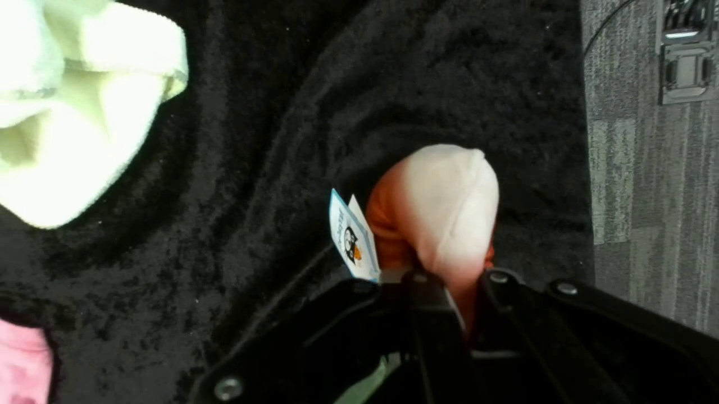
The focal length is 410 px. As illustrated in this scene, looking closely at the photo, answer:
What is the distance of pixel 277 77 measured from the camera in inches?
8.99

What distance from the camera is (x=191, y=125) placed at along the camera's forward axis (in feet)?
0.764

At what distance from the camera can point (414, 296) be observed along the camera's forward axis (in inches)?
4.54

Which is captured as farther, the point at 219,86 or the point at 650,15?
the point at 650,15

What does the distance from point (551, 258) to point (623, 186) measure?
1173 mm

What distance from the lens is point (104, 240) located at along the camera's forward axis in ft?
0.810

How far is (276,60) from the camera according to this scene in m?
0.226

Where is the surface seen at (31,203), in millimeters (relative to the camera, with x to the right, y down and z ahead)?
(-178, 0, 223)

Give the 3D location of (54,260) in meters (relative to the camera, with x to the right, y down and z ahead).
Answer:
(-0.185, 0.033, 0.249)

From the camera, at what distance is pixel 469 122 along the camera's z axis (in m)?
0.238

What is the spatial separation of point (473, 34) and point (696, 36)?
4.245 feet

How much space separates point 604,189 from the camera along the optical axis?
1227mm

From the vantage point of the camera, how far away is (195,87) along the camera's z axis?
228mm

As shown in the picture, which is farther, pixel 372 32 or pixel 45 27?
pixel 372 32

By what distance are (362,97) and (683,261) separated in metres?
1.482

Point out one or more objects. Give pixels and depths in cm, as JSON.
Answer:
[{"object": "black velvet cover", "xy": [269, 157], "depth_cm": 23.9}, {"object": "pale-green cloth", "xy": [90, 106], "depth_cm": 20.5}]

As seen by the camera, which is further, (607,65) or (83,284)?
(607,65)

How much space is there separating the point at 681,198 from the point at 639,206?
0.125 m
